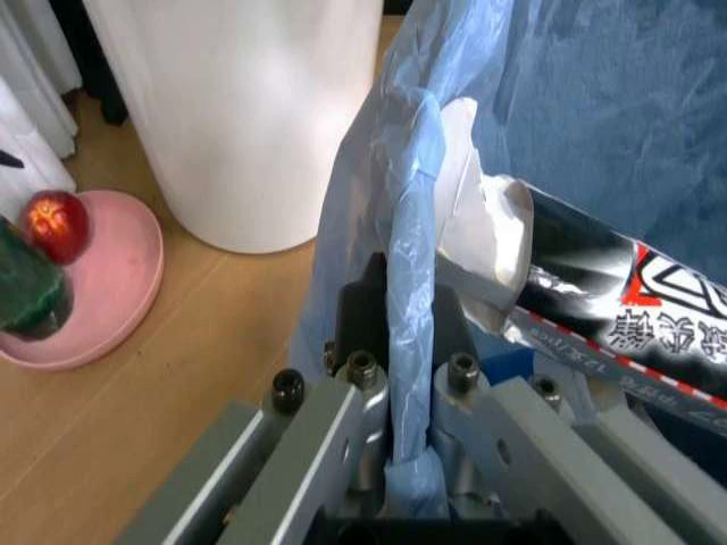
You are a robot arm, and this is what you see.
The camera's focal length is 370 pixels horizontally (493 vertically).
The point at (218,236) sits 523 mm from the camera.
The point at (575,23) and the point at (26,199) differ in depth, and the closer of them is the point at (575,23).
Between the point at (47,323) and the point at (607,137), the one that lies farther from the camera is the point at (47,323).
